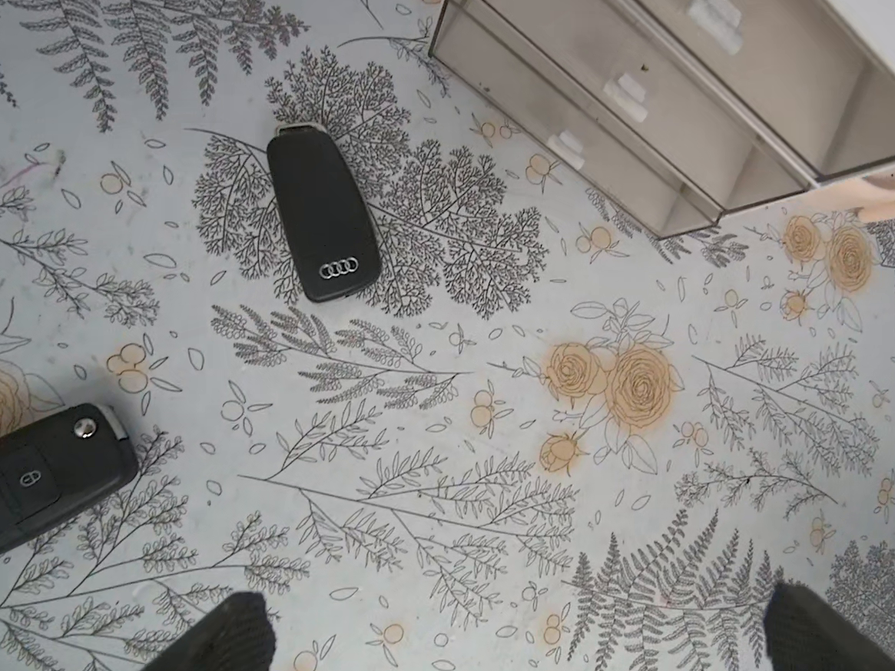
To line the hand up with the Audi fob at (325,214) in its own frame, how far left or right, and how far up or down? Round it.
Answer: It's 3 inches to the left and 1 inch up in the gripper's frame.
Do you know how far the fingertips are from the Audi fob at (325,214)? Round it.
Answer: My estimate: 6 inches.
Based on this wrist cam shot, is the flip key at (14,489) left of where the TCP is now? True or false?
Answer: True
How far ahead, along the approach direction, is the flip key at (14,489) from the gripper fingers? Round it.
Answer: About 3 inches along the axis.
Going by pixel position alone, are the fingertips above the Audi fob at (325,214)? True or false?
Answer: False.
